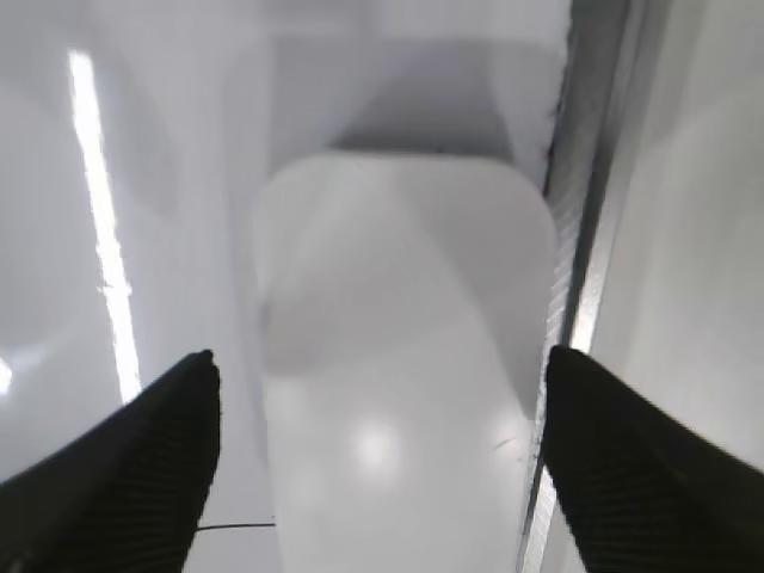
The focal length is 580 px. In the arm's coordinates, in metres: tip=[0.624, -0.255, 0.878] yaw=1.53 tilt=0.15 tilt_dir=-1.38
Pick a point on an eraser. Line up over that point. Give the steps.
Eraser: pixel (394, 264)
Where the gripper would land: (381, 374)
Error right in the picture ≈ 0.003 m
Error up in the picture ≈ 0.026 m
Picture right, in the arm's axes = (cos(yaw), sin(yaw)) = (cos(1.53), sin(1.53)) = (0.041, 0.999)
Picture up, in the arm's axes = (-sin(yaw), cos(yaw)) = (-0.999, 0.041)
Move = error right * picture right + error up * picture up = 0.003 * (0.041, 0.999) + 0.026 * (-0.999, 0.041) = (-0.026, 0.004) m
New position = tip + move = (0.624, -0.255) + (-0.026, 0.004) = (0.598, -0.251) m
Distance to move = sqrt((-0.026)^2 + 0.004^2) = 0.026 m
Already lined up (within 0.02 m)? 0.026 >= 0.02, so no
